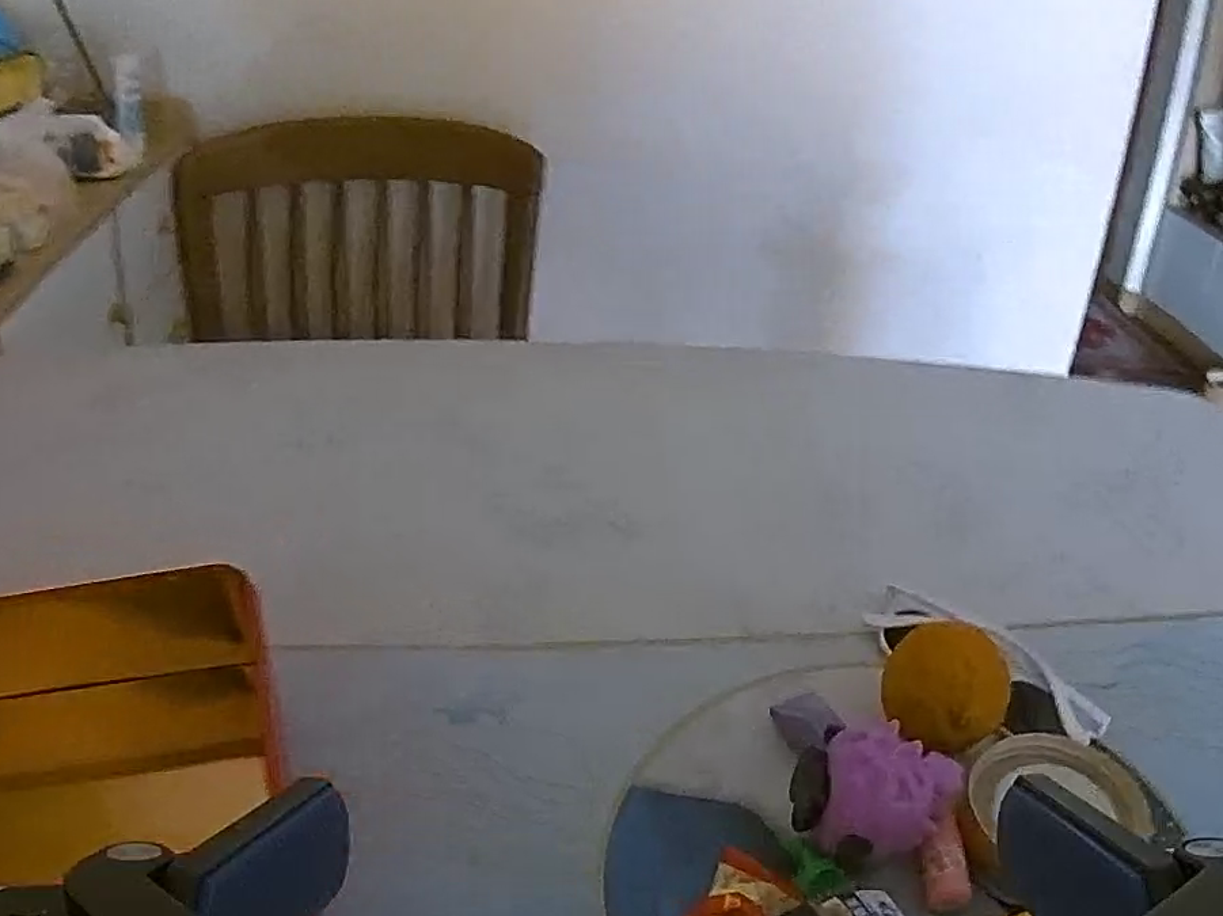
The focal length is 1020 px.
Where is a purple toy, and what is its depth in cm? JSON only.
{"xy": [892, 787], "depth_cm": 34.3}
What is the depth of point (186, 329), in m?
1.152
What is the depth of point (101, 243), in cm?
84.5
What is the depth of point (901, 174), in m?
1.323
